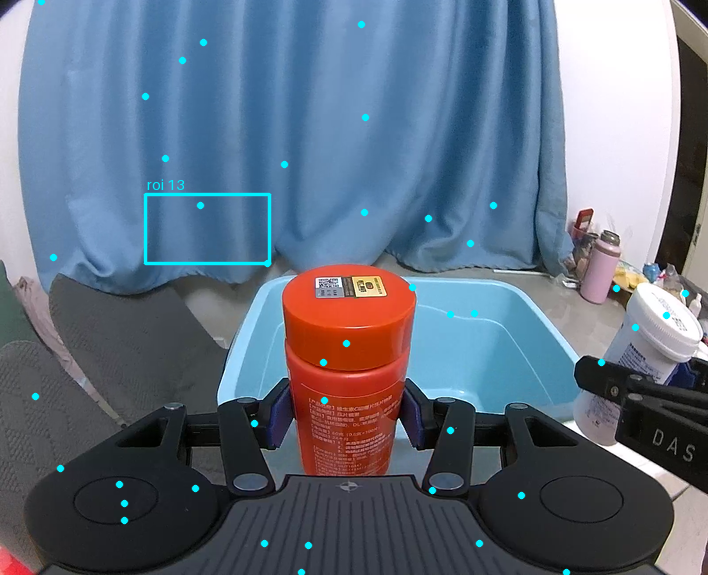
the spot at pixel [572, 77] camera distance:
593 millimetres
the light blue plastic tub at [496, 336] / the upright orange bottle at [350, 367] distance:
355 millimetres
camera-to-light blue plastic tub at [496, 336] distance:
397 millimetres
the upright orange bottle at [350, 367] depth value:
97 millimetres
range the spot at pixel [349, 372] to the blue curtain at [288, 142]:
755 millimetres
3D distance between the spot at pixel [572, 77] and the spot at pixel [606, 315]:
656 millimetres
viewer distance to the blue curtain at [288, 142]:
715 millimetres
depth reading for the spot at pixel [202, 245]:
797 millimetres
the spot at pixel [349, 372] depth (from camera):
99 millimetres
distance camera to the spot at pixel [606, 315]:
640 millimetres
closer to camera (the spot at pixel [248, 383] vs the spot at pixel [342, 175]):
the spot at pixel [248, 383]
